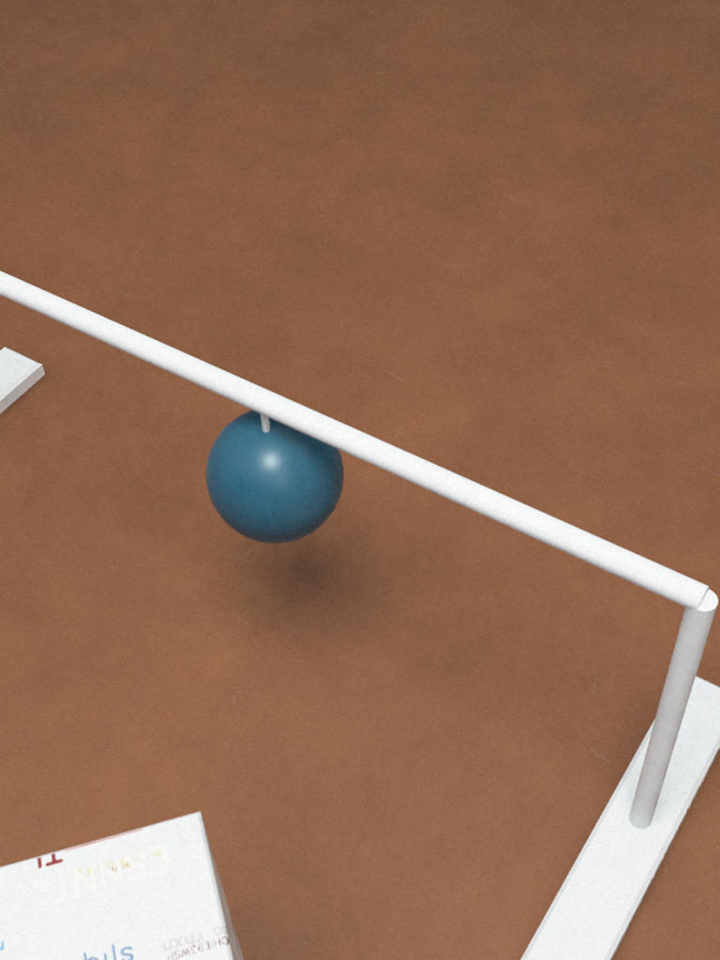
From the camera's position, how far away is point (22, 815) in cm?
55.8

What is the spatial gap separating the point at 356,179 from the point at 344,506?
0.966 ft

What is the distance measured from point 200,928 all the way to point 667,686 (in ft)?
0.737

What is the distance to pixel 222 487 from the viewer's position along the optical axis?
49.7 cm

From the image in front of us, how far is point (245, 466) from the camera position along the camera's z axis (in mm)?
490

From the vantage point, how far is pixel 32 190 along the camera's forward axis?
0.869m

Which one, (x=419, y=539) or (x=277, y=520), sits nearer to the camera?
(x=277, y=520)

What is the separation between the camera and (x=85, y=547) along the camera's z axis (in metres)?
0.658

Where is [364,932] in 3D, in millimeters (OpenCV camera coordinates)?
(2, 187, 518)

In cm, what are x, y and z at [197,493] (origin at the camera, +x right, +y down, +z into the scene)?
(-8.8, 0.7, 68.0)

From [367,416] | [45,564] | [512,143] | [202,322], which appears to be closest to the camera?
[45,564]

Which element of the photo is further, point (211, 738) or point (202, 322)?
point (202, 322)

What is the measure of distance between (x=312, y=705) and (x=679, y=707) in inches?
7.65

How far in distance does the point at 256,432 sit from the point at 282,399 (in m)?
0.025

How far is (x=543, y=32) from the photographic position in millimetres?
982

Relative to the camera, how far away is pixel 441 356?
74.3 centimetres

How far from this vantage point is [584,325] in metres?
0.756

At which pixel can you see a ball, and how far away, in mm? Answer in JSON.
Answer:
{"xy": [273, 480], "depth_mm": 488}
